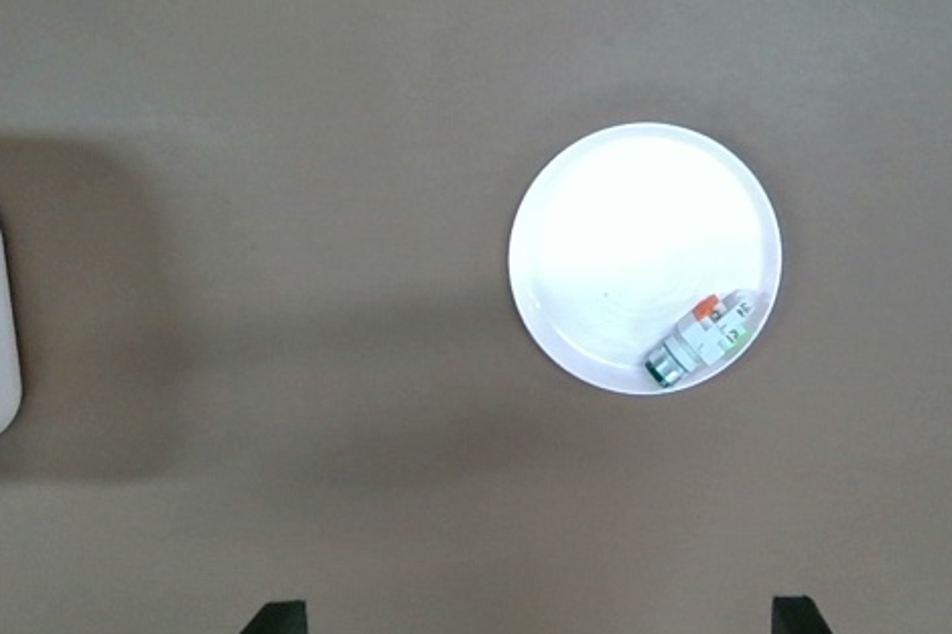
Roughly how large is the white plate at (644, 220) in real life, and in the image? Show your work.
Real size ≈ 18.6 cm
Edge pixels: (510, 259), (780, 259)
Size in pixels = 780 − 510 = 270 px
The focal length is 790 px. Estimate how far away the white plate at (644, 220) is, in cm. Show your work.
Depth = focal length × real size / size in pixels = 790 × 18.6 / 270 = 54.4 cm
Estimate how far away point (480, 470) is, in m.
0.59
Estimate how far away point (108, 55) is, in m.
0.53
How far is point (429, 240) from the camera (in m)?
0.55
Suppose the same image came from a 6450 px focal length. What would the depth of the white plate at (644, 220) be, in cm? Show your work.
Depth = focal length × real size / size in pixels = 6450 × 18.6 / 270 = 444.3 cm
